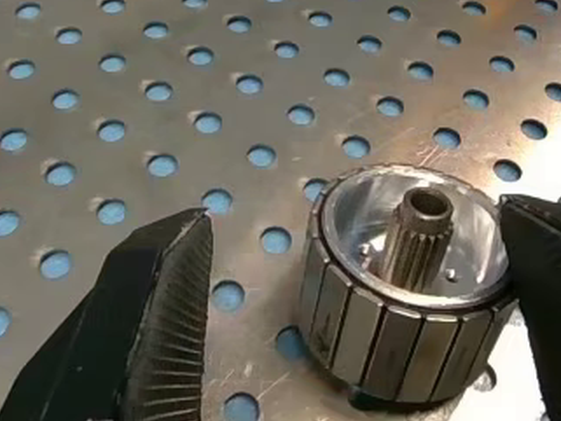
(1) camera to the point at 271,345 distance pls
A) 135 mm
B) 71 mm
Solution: A
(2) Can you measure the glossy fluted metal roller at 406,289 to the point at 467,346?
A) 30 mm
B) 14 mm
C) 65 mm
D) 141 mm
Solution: B
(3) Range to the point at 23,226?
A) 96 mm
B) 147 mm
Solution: B
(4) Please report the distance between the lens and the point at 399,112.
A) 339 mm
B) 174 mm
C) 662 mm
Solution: B
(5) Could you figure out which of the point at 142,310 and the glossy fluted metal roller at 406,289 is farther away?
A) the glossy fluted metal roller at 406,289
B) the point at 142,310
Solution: A
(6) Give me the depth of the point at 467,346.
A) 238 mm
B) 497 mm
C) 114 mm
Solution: C
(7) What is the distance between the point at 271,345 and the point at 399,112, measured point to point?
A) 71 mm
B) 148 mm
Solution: A
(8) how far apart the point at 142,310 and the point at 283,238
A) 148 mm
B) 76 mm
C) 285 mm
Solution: B
